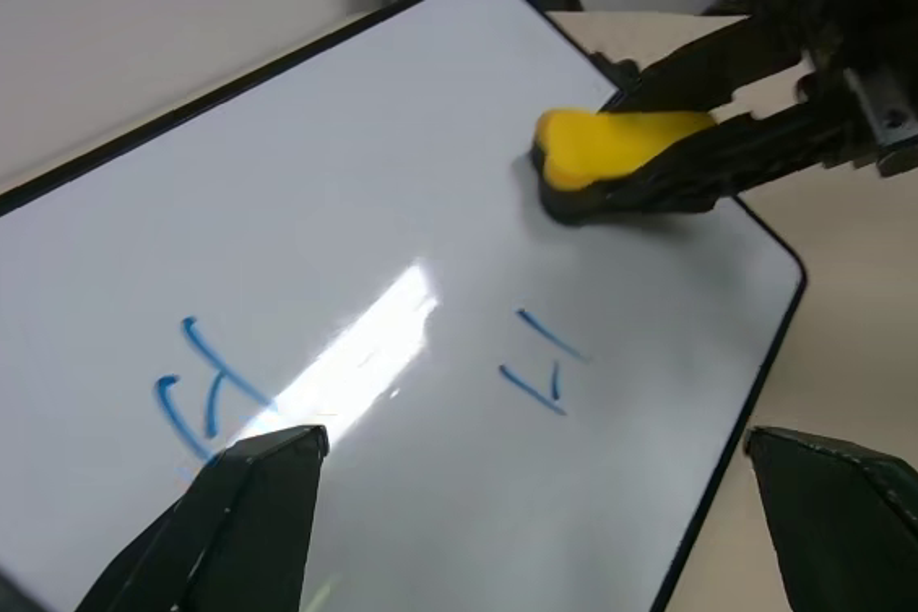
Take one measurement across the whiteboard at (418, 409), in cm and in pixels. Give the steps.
Actual span ≈ 19.0 cm
Opposite edges: (107, 162), (655, 598)
Apparent span = √((655 - 107)² + (598 - 162)²) = 700 px
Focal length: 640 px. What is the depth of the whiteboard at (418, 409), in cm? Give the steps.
Depth = focal length · actual span / apparent span = 640 · 19.0 / 700 = 17.4 cm
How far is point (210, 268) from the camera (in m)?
0.165
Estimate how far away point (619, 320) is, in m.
0.225
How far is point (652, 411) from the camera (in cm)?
21.5
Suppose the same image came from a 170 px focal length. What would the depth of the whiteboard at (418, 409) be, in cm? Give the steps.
Depth = focal length · actual span / apparent span = 170 · 19.0 / 700 = 4.6 cm
